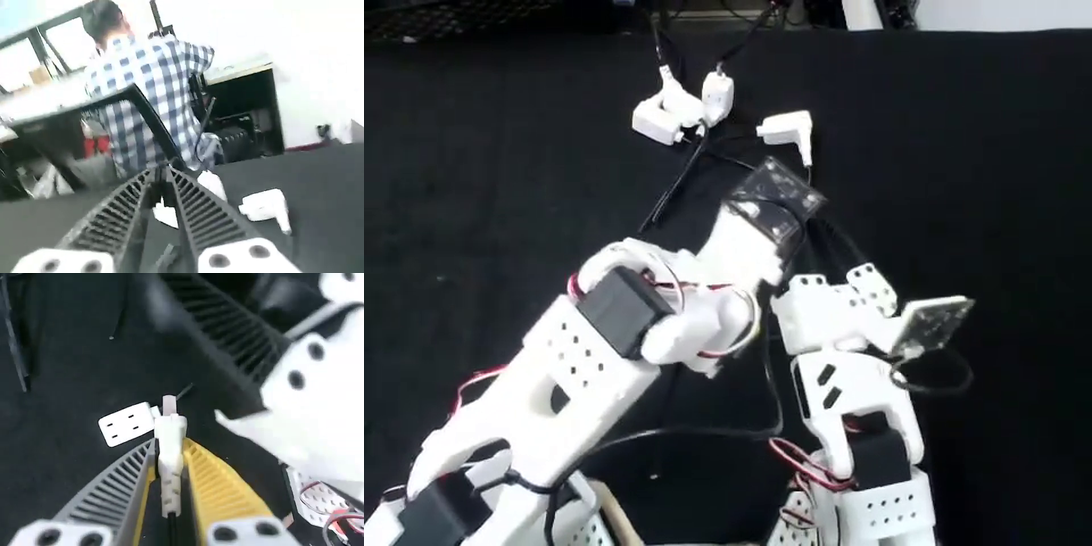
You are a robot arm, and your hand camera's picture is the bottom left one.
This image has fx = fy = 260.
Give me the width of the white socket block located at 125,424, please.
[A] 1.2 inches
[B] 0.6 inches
A
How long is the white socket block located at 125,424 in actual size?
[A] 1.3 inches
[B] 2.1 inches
B
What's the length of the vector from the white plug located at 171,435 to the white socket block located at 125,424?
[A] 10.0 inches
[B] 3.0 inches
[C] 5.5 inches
C
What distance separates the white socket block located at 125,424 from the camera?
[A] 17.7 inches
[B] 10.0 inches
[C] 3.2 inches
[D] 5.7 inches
B
